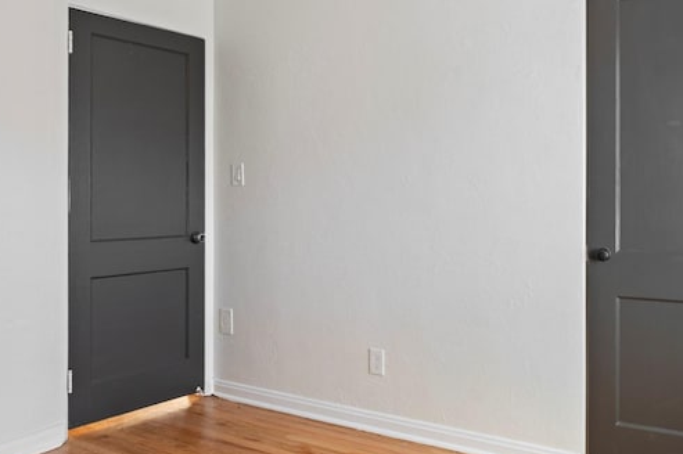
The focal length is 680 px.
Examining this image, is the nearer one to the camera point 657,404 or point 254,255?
point 657,404

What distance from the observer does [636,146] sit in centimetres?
269

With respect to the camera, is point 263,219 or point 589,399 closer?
point 589,399

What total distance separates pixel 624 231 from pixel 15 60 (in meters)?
2.74

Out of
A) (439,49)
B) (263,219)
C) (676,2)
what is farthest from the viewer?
(263,219)

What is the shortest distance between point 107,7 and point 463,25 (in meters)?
1.78

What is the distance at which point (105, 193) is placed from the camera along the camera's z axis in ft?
11.4

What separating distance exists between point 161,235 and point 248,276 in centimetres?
54

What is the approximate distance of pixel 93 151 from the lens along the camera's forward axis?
3417 mm

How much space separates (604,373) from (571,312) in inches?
11.0

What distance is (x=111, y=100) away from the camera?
11.4 feet

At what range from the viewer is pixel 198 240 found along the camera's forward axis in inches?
156

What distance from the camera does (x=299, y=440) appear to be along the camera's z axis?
3315 mm

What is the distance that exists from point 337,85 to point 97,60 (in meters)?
1.20

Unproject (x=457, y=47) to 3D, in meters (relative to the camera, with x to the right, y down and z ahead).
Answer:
(0.54, -0.83, 3.09)

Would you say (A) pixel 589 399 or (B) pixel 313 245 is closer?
(A) pixel 589 399

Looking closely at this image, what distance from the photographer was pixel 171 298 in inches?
151

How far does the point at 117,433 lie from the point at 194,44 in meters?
2.13

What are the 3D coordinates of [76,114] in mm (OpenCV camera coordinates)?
(-1277, -548, 3336)

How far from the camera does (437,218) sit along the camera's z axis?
3193mm

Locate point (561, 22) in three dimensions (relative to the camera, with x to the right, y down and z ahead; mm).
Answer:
(935, -868, 2805)

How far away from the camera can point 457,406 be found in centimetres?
315

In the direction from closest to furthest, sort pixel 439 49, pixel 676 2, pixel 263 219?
pixel 676 2 < pixel 439 49 < pixel 263 219
